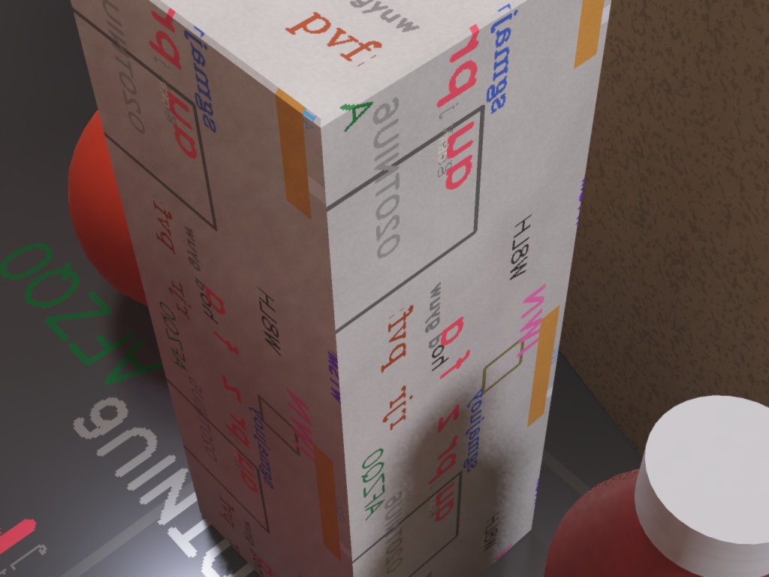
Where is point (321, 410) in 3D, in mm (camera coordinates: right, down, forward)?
(-13, 25, 247)

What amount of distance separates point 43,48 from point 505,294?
33.0 cm

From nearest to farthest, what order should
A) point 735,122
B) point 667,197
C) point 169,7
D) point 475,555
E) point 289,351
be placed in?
point 169,7, point 289,351, point 735,122, point 667,197, point 475,555

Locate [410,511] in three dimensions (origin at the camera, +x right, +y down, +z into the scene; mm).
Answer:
(6, 53, 293)

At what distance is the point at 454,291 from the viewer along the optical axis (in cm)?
24.4

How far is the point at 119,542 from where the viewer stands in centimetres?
36.8

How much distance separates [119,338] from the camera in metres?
0.419

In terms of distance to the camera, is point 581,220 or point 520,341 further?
point 581,220

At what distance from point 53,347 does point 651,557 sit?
25.6cm

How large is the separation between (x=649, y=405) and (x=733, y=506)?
0.161 m

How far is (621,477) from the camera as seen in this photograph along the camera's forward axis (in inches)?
9.78

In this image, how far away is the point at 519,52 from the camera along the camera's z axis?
21.0cm

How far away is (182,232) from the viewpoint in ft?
0.829

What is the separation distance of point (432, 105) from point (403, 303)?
4.6 cm

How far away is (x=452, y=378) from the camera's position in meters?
0.267

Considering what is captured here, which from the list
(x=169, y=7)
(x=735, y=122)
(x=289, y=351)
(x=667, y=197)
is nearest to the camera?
(x=169, y=7)

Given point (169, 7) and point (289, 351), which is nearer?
point (169, 7)

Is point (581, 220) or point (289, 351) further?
point (581, 220)

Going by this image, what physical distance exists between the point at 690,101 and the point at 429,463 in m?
0.105

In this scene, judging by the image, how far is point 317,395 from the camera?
24.5cm

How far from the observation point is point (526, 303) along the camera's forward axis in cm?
27.2

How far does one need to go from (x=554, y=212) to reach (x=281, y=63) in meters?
0.085

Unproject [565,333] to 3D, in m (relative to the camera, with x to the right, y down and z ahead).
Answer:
(0.059, 0.015, 0.402)
